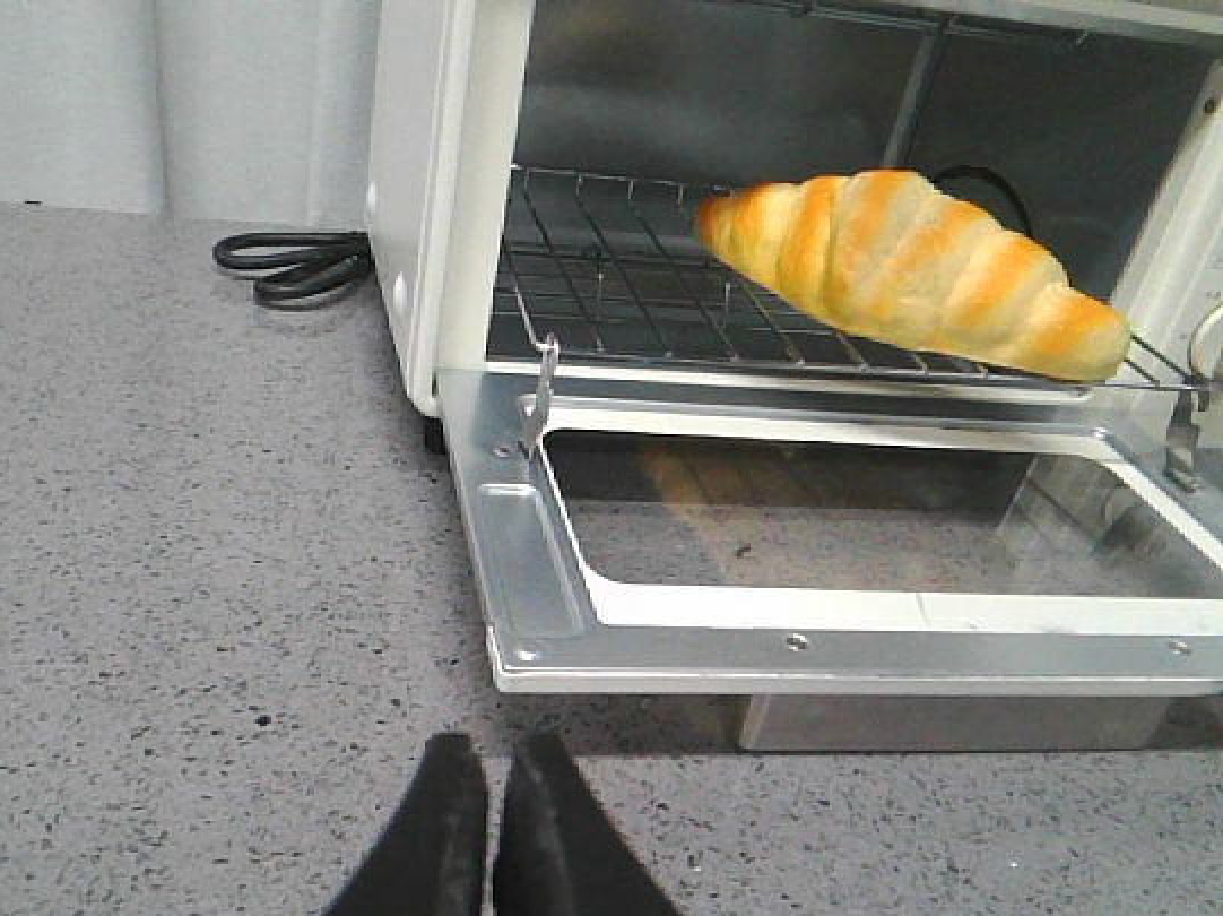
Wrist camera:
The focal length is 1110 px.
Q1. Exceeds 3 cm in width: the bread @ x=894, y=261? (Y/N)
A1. Y

